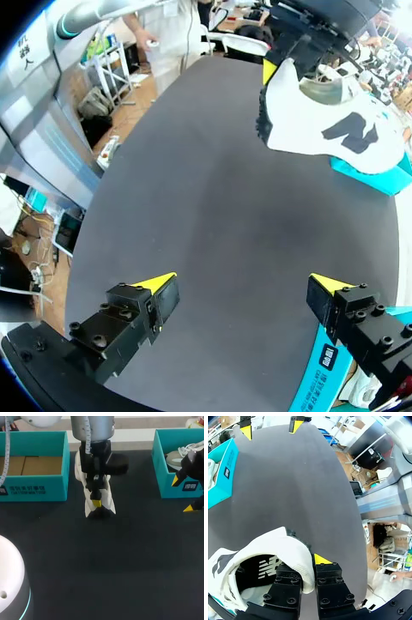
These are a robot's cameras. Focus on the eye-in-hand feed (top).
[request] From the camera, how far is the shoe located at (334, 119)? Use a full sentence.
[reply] From the viewpoint of this photo, the shoe located at (334, 119) is 164mm away.
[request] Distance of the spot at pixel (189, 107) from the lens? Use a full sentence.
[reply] The distance between the lens and the spot at pixel (189, 107) is 550mm.
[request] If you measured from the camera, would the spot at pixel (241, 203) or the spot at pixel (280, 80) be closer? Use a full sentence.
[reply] Between the spot at pixel (241, 203) and the spot at pixel (280, 80), the one closer to the camera is the spot at pixel (280, 80).
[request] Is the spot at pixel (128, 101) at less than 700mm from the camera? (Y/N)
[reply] N.
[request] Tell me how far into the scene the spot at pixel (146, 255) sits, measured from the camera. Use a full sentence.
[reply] The spot at pixel (146, 255) appears at a camera distance of 380mm.
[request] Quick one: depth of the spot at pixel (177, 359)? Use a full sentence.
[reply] The depth of the spot at pixel (177, 359) is 289mm.
